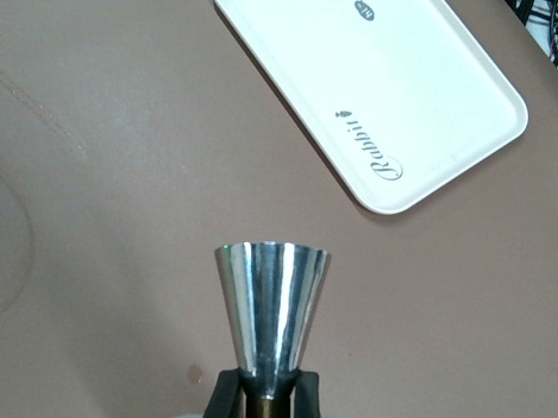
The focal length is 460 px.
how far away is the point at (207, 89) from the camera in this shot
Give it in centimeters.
44.7 centimeters

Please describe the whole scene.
A gripper with dark fingers holds a shiny metal cup that flares towards the top, above a plain brown surface. A white tray with dark printed lettering lies at the upper right. Some dark items are partly visible in the top right corner.

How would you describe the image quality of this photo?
Fairly clear but slightly soft and grainy.

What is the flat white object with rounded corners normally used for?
It is normally used for carrying or holding items such as food and drinks.

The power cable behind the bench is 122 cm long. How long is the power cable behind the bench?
122 cm

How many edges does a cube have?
A cube has 12 edges.

